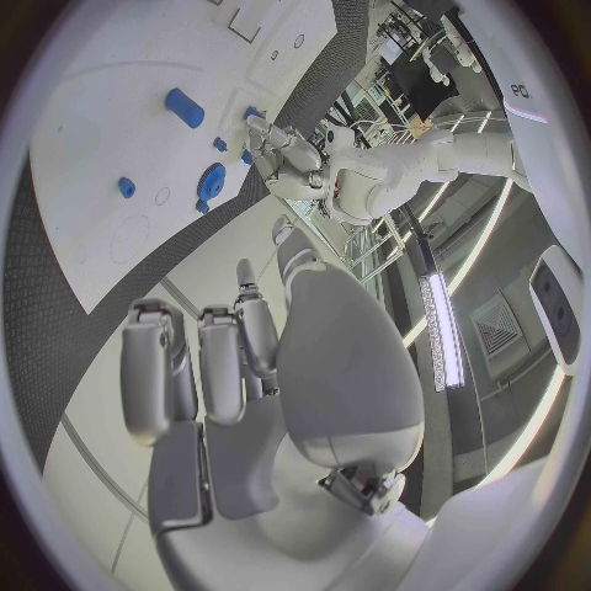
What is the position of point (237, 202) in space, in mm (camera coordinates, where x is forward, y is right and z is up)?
(471, -165, 232)

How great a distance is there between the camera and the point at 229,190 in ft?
1.177

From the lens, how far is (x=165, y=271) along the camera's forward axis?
316 millimetres

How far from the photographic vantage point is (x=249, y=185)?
1.502ft

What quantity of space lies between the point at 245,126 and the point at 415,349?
2795 millimetres

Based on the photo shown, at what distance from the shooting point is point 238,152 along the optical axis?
0.271 meters

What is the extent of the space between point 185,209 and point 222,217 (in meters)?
0.207

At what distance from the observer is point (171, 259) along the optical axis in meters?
0.313

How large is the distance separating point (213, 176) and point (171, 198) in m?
0.079

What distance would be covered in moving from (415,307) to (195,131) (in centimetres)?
304.7

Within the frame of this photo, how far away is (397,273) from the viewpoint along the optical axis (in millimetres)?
2797

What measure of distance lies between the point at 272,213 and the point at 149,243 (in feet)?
4.152

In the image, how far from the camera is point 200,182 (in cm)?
23.0

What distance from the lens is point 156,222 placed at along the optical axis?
7.62 inches

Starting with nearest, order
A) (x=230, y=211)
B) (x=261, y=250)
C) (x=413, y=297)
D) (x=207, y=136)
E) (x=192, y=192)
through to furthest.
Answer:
(x=207, y=136) < (x=192, y=192) < (x=230, y=211) < (x=261, y=250) < (x=413, y=297)

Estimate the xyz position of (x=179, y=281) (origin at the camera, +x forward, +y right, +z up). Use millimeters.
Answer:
(914, -702, 73)

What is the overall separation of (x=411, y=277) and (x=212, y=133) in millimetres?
3233

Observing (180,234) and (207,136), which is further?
(180,234)

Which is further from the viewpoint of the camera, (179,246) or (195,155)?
(179,246)

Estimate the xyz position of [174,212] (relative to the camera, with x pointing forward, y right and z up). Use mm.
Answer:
(221, -190, 110)

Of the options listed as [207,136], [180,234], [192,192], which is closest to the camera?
[207,136]

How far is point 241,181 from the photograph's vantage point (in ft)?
1.267
